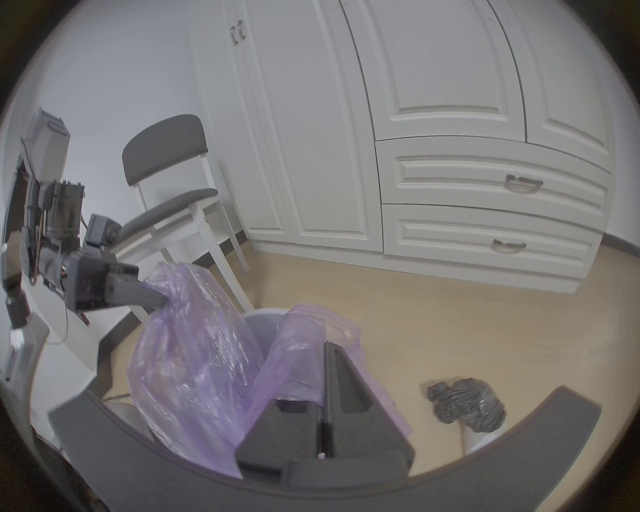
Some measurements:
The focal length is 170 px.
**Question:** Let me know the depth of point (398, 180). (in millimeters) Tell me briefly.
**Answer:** In camera coordinates, point (398, 180) has a depth of 429 mm.

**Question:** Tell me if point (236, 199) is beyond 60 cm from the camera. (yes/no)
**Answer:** yes

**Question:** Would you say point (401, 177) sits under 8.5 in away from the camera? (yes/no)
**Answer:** no

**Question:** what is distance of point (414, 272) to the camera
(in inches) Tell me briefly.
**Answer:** The distance between the lens and point (414, 272) is 22.6 in.

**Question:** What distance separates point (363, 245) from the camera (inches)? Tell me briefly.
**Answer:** Point (363, 245) lies at roughly 24.3 in from the camera.

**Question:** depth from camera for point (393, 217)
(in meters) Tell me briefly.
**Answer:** Point (393, 217) appears at a camera distance of 0.497 m.

